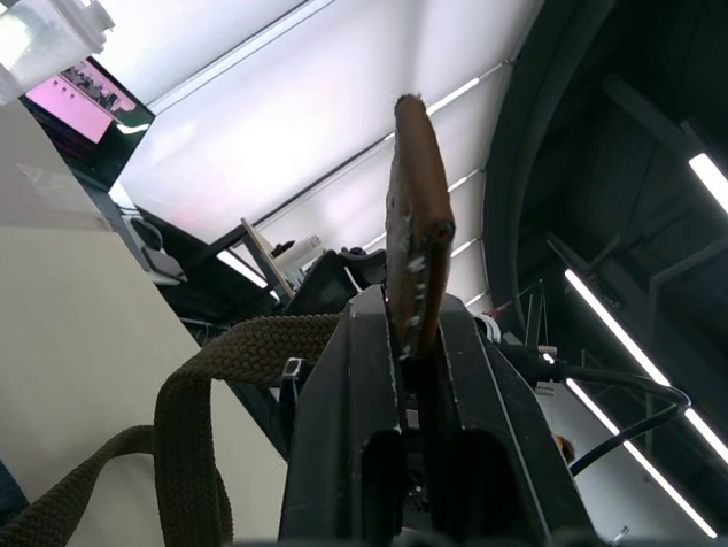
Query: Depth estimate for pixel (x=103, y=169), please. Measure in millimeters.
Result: 1047 mm or so.
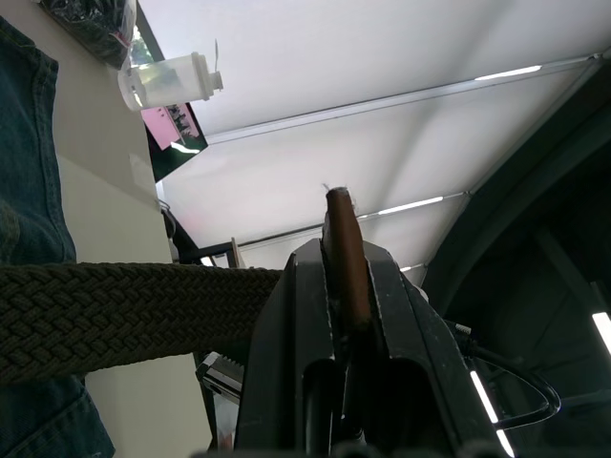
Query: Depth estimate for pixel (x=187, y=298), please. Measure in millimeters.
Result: 103 mm or so.
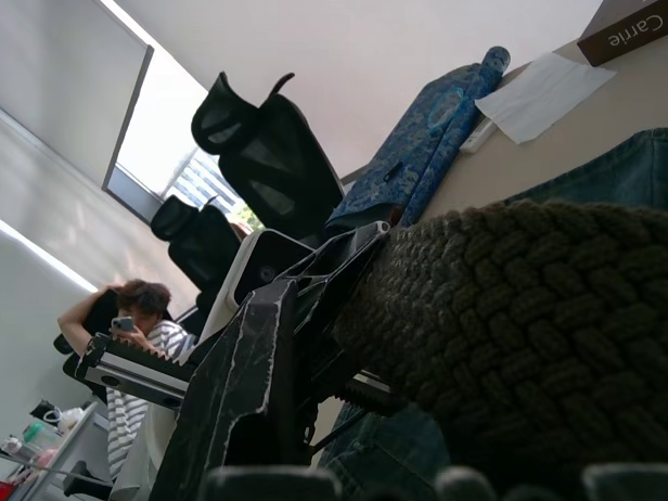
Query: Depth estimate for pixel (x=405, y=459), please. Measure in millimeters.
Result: 304 mm or so.
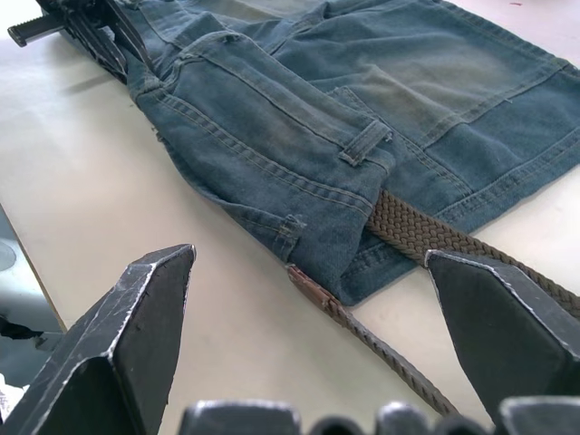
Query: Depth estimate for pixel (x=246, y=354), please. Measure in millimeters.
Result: 181 mm or so.
